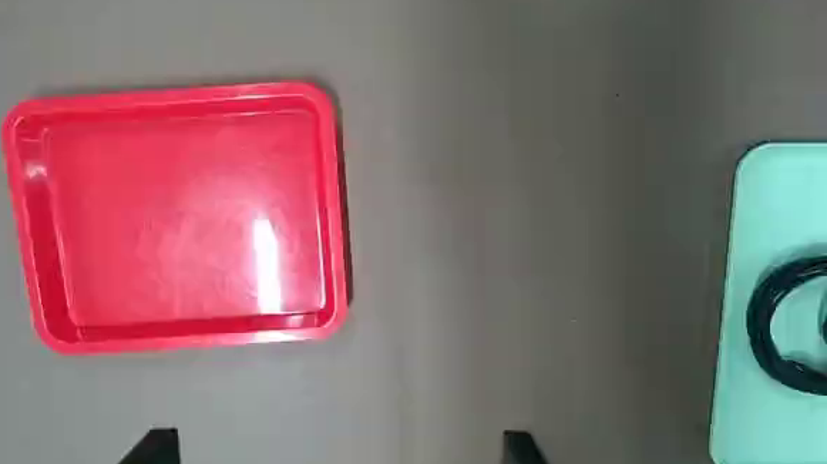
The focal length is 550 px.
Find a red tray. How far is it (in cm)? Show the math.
Location: (180, 214)
Opposite edges: (17, 228), (347, 207)
Apparent size = sqrt((347 - 17)**2 + (228 - 207)**2) = 331 px
True size ~ 32.9 cm
Distance = focal length * true size / apparent size = 550 * 32.9 / 331 = 54.7 cm
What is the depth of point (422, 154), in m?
0.580
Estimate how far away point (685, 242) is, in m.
0.604
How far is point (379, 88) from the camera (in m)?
0.568
